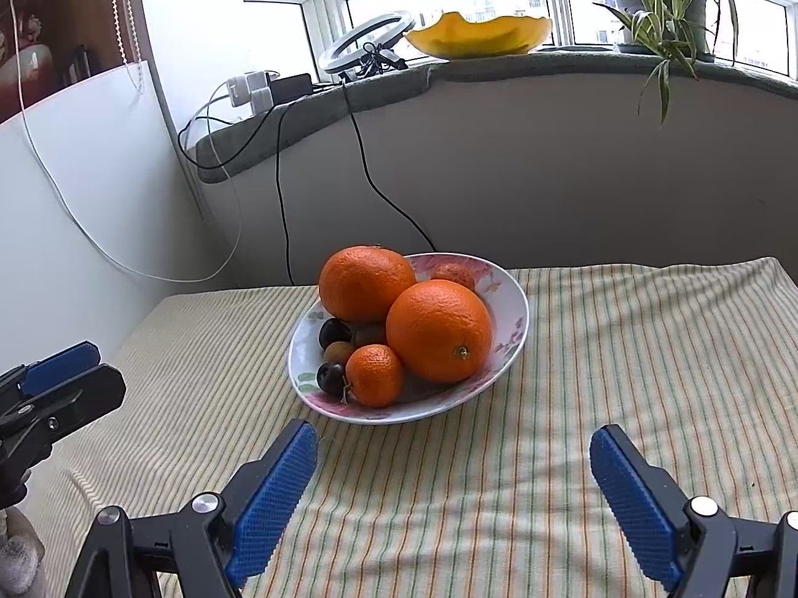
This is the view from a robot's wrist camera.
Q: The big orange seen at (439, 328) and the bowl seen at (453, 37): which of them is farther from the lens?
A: bowl
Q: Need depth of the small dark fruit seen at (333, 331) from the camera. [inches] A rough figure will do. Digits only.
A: 11
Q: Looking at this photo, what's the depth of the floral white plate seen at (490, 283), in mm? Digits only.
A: 291
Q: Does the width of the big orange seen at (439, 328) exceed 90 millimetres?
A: No
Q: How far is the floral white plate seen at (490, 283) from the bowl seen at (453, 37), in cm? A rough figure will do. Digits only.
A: 30
